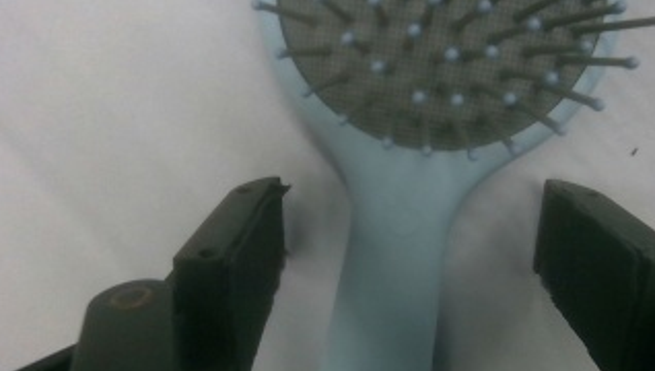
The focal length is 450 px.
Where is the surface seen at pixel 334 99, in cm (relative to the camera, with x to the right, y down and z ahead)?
(0.2, -1.7, 8.7)

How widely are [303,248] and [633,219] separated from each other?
0.080 metres

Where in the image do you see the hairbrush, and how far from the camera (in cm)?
[450,31], 8.1 cm

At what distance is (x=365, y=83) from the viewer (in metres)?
0.085

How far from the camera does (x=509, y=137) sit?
0.273 feet

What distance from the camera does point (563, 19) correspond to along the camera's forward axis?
0.075m

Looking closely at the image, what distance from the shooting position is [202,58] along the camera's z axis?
0.399ft

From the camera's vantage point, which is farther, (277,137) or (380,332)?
(277,137)

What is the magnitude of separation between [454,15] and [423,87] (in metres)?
0.014

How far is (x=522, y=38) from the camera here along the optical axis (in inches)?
3.12

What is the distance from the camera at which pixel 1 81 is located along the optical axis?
0.126 m

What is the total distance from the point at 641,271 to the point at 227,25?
4.25 inches

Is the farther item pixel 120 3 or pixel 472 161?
pixel 120 3

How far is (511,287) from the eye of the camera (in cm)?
12.3

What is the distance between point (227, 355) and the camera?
0.072 metres

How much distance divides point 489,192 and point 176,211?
0.086m

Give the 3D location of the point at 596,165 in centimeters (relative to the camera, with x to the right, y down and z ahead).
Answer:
(7.3, -0.5, 11.5)
